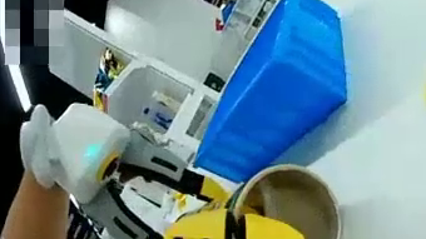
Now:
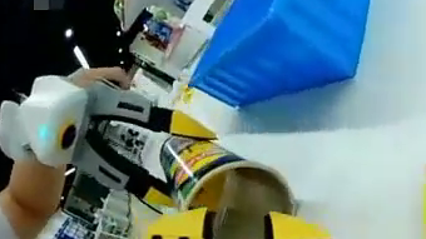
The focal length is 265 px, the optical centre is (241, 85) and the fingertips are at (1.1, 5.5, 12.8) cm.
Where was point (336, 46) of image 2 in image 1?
[329, 80]
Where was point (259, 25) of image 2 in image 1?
[263, 70]
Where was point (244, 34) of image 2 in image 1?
[250, 84]
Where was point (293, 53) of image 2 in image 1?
[296, 93]
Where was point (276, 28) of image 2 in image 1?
[278, 70]
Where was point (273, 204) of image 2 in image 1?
[310, 206]
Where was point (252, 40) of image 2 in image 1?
[258, 88]
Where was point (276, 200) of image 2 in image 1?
[312, 203]
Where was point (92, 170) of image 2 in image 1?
[106, 221]
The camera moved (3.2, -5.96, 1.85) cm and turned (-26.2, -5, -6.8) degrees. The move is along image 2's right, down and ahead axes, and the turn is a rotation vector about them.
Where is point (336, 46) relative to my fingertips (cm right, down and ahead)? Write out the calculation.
In image 1: (329, 80)
Lens distortion: small
Without the rotation = (329, 80) rotated by (26.2, 5, 6.8) degrees = (376, -40)
Disparity in y = -40 − 46 = -86 px
Pixels from centre = -40 − 85 = -125 px
Depth = (focal length × move down − pixels from centre × move ahead) ÷ disparity = (265 × (-5.96) − (-125) × 1.85) ÷ (-86) = (-1579.4 − (-231.25)) ÷ (-86) = -1348.15 ÷ (-86) = 15.7 cm
Right of the camera ≈ 5.9 cm
Down from the camera ≈ -2.4 cm
From the fingertips = (right, down, depth) − fingertips = (5.9, -2.4, 15.7) − (1.1, 5.5, 12.8) = (4.8, -7.9, 2.9) cm
Between the fingers? no
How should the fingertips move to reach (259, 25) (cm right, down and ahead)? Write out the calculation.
In image 1: (263, 70)
Lens distortion: small
Without the rotation = (263, 70) rotated by (26.2, 5, 6.8) degrees = (302, -60)
Disparity in y = -60 − 25 = -85 px
Pixels from centre = -60 − 85 = -145 px
Depth = (focal length × move down − pixels from centre × move ahead) ÷ disparity = (265 × (-5.96) − (-145) × 1.85) ÷ (-85) = (-1579.4 − (-268.25)) ÷ (-85) = -1311.15 ÷ (-85) = 15.4 cm
Right of the camera = (x − centre x) × depth ÷ focal length = (259 − 241) × 15.4 ÷ 265 = 1.0 cm
Down from the camera = (y − centre y) × depth ÷ focal length = (25 − 85) × 15.4 ÷ 265 = -3.5 cm
From the fingertips = (right, down, depth) − fingertips = (1.0, -3.5, 15.4) − (1.1, 5.5, 12.8) = (-0.1, -9.0, 2.6) cm
Between the fingers? no
